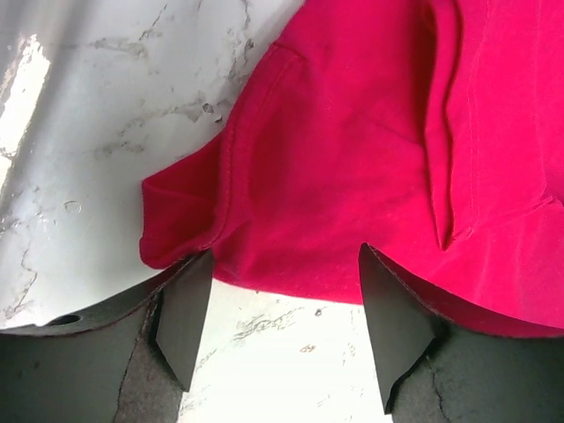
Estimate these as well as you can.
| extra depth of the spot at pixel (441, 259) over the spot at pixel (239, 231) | 5.9 cm |
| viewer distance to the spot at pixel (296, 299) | 18.6 cm |
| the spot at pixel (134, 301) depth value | 8.7 cm |
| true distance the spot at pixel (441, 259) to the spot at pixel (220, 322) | 13.4 cm |
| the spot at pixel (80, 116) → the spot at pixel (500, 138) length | 20.8 cm |
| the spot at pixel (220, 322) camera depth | 17.0 cm |
